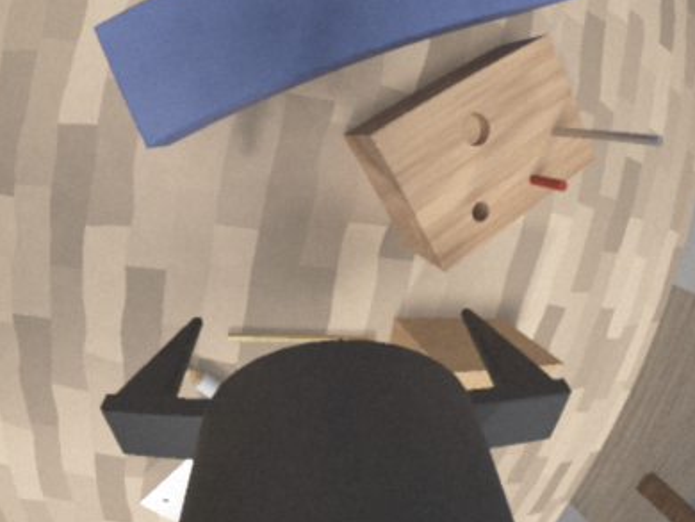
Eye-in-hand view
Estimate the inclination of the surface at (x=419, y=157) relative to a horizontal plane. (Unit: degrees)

0°

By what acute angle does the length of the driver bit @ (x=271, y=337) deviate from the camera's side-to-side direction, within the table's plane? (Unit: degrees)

8°

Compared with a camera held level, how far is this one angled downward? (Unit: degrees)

67°

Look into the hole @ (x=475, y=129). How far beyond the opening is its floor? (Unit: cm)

0.7 centimeters

